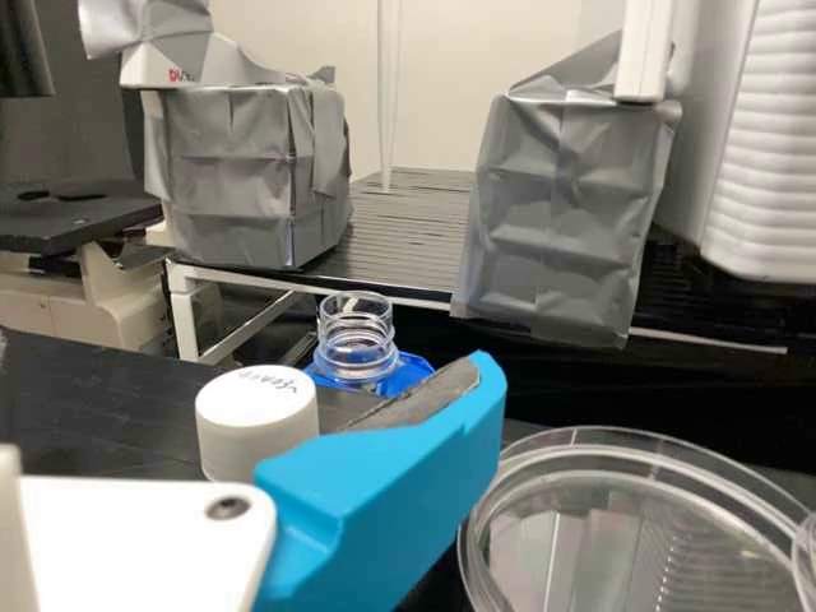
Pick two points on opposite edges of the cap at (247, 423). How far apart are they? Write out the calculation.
Real span ≈ 3.8 cm
Edge pixels: (196, 429), (319, 415)
Span in pixels = √((319 − 196)² + (429 − 415)²) = 124 px
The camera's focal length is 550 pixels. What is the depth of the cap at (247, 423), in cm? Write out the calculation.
Depth = focal length × real span / span in pixels = 550 × 3.8 / 124 = 16.9 cm
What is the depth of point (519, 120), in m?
0.267
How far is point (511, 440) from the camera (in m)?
0.202
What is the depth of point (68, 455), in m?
0.194
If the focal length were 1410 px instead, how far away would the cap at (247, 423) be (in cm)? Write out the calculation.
Depth = focal length × real span / span in pixels = 1410 × 3.8 / 124 = 43.2 cm
